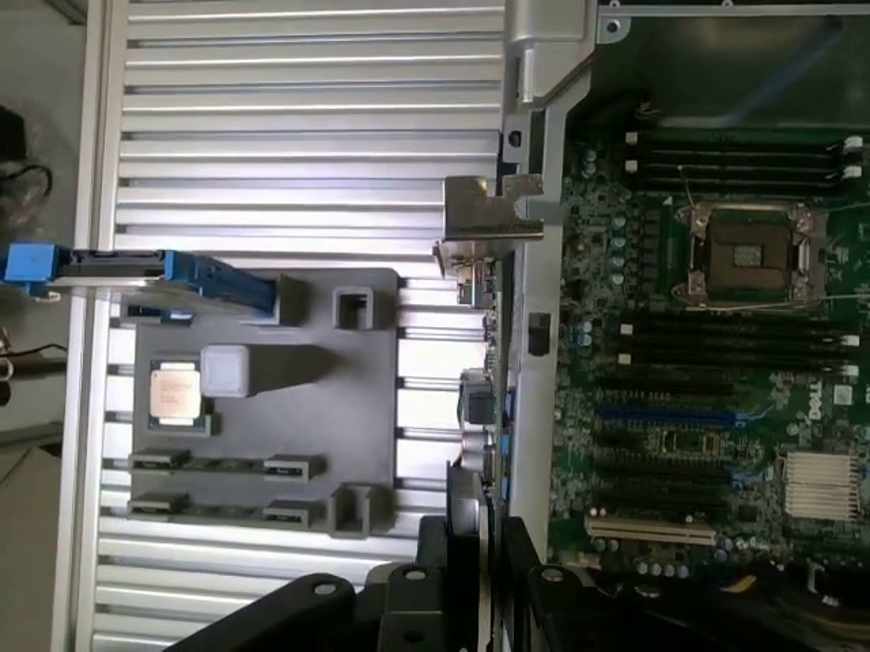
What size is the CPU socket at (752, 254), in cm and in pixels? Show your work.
Real size ~ 8.6 cm
Edge pixels: (691, 254), (819, 254)
Size in the image = 819 - 691 = 128 px
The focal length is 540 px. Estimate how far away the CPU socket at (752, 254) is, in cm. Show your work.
Distance = focal length * real size / size in the image = 540 * 8.6 / 128 = 36.3 cm
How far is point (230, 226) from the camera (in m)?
0.435
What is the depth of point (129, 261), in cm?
27.7
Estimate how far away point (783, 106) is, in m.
0.344
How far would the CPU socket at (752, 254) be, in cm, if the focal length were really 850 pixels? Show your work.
Distance = focal length * real size / size in the image = 850 * 8.6 / 128 = 57.1 cm
